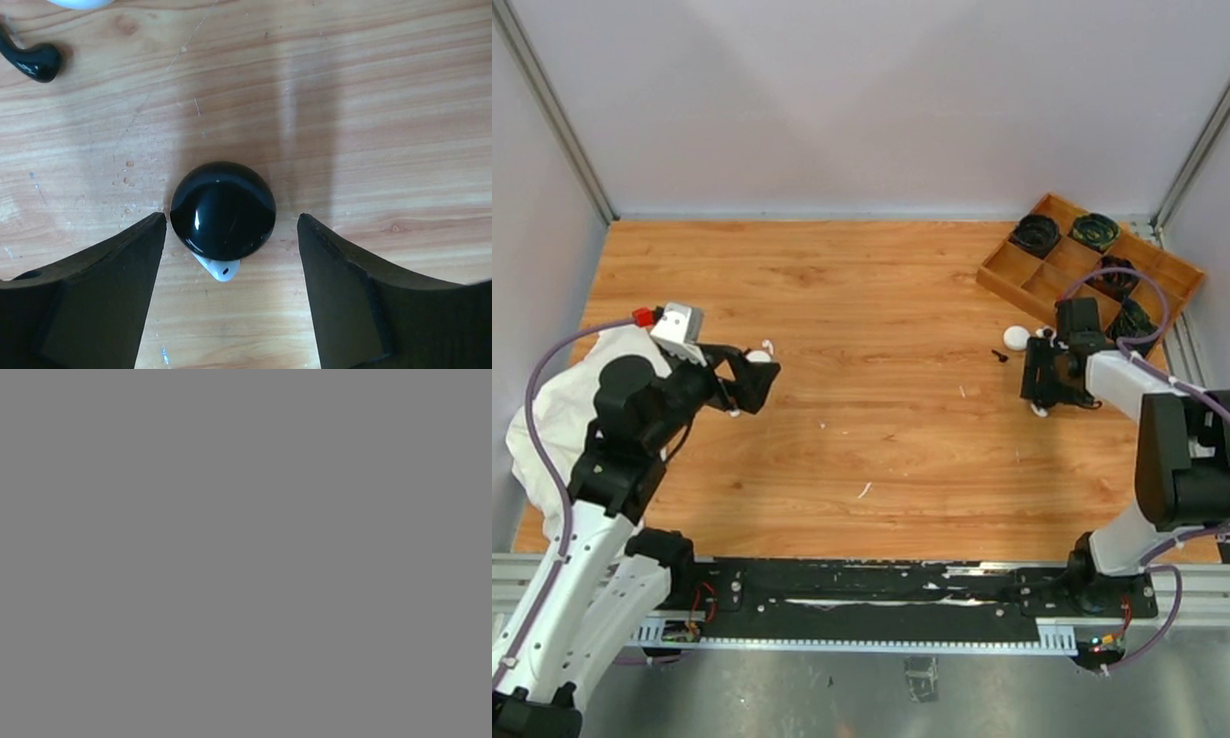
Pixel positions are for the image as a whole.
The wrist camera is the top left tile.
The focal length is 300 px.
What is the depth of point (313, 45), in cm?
12.5
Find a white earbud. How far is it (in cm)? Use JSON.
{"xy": [219, 267], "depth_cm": 15.4}
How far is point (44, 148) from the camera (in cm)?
14.3
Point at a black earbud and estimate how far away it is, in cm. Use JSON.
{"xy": [31, 60], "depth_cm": 11.8}
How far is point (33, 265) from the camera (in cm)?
16.9
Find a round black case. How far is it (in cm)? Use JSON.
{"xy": [224, 210], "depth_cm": 13.0}
